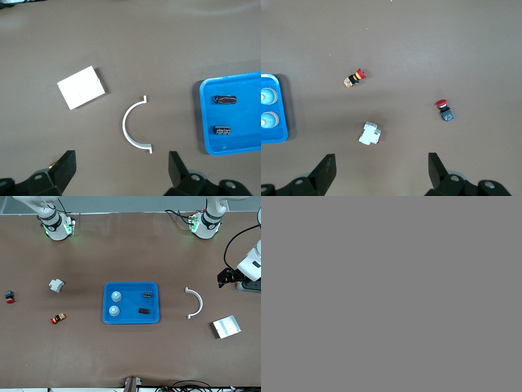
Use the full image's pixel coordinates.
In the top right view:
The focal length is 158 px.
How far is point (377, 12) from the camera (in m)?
0.556
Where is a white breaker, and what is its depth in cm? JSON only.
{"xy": [370, 133], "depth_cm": 59.1}
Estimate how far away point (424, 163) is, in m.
0.646
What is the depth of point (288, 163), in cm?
65.0
